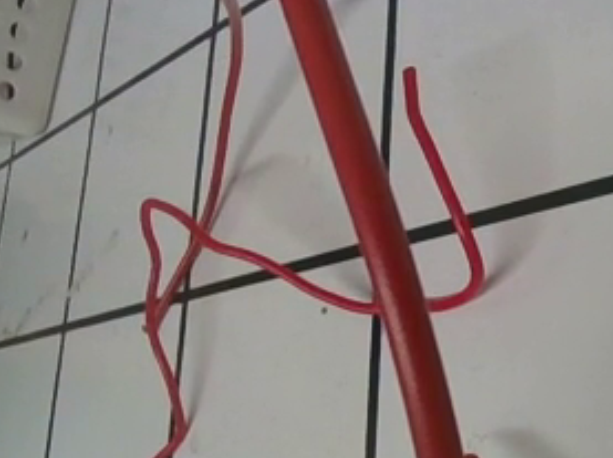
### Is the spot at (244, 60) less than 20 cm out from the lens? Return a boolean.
False

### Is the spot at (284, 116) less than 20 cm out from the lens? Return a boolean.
False

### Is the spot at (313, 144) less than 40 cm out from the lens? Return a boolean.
True

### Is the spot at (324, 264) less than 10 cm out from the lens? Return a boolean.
False

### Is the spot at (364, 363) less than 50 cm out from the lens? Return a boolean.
True

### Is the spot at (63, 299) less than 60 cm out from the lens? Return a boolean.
True

